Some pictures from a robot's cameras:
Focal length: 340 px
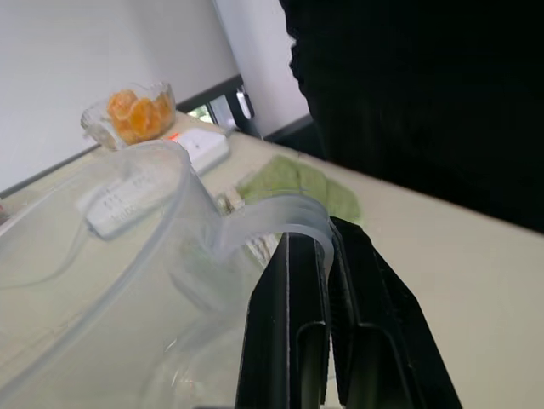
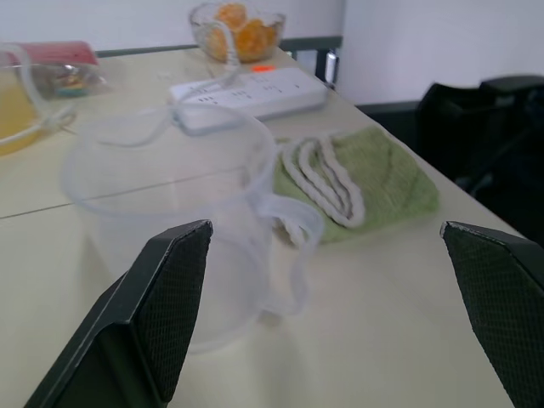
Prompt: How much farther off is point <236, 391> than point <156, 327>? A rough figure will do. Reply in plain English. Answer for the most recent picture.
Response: Point <236, 391> sits 108 millimeters further back.

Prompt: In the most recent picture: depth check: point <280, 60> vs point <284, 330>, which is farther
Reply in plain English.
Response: Probably point <280, 60>.

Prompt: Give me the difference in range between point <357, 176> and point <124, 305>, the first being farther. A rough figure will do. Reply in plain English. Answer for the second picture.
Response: 238 millimeters.

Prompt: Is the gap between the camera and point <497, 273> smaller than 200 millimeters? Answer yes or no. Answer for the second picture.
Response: yes

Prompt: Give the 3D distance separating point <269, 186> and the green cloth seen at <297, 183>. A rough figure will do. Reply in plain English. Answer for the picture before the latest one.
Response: Around 27 millimeters.

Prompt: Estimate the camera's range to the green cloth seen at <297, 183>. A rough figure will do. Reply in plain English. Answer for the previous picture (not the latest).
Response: It's 311 millimeters away.

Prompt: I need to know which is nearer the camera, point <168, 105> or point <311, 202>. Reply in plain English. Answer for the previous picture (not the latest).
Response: Point <311, 202>, by the look of it.

